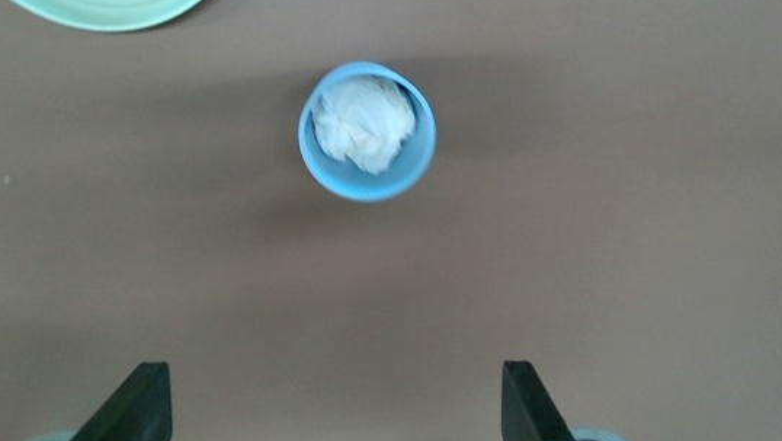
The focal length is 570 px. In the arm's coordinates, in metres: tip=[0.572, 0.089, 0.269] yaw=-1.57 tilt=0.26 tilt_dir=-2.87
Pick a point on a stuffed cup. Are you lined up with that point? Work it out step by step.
Stuffed cup: at (367, 131)
Where the gripper would land: (334, 144)
Offset right in the image ≈ 0.023 m
Offset up in the image ≈ 0.007 m
Image right, in the arm's axes = (cos(yaw), sin(yaw)) = (cos(-1.57), sin(-1.57)) = (0.001, -1.000)
Image up, in the arm's axes = (-sin(yaw), cos(yaw)) = (1.000, 0.001)
Move = offset right × image right + offset up × image up = 0.023 × (0.001, -1.000) + 0.007 × (1.000, 0.001) = (0.007, -0.023) m
Goal = tip + move = (0.572, 0.089) + (0.007, -0.023) = (0.579, 0.066) m
Length of the move = √(0.007² + (-0.023)²) = 0.024 m
Lined up (within 0.02 m)? 0.024 ≥ 0.02, so no
